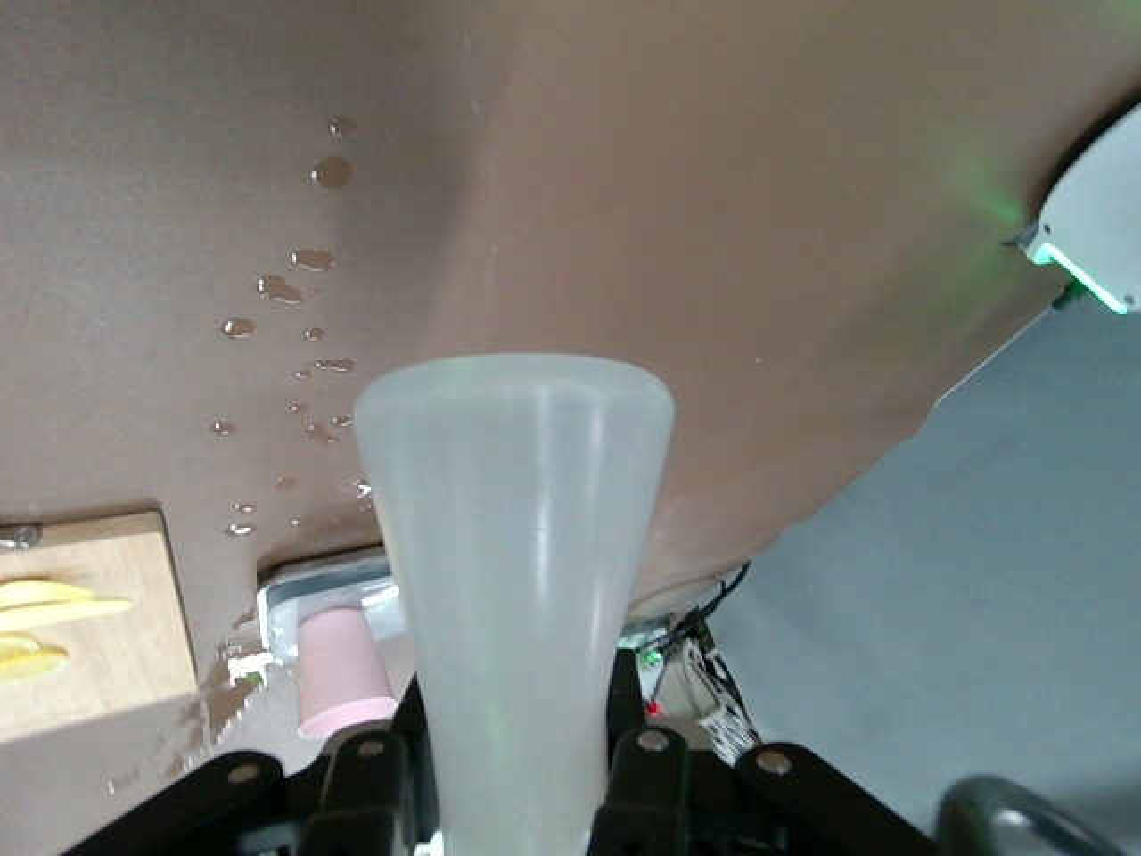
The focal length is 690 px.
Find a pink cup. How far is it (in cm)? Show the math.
Position in the image: (343, 678)
Edge pixels: (300, 681), (379, 658)
Apparent size = √((379 − 300)² + (681 − 658)²) = 82 px
Actual size ≈ 6.1 cm
Depth = focal length × actual size / apparent size = 690 × 6.1 / 82 = 51.3 cm
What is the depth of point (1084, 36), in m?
0.388
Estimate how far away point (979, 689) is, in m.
1.448
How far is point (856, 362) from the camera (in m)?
0.647
